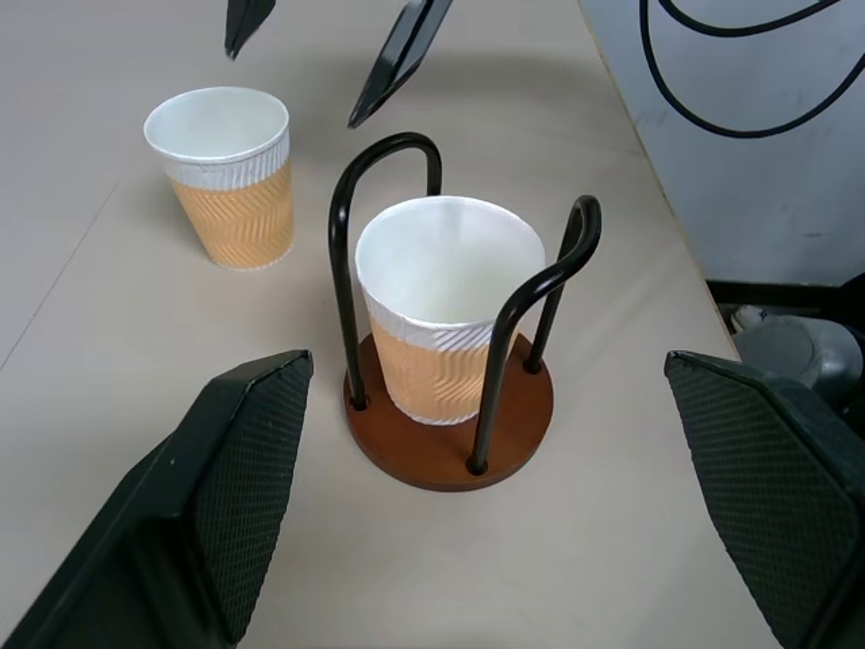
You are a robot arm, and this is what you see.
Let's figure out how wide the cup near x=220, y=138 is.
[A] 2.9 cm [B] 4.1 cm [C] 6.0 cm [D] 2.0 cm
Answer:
[C] 6.0 cm
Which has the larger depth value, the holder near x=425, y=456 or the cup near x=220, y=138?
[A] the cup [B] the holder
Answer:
[A] the cup
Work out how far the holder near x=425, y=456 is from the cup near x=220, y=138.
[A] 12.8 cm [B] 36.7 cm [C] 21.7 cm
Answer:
[C] 21.7 cm
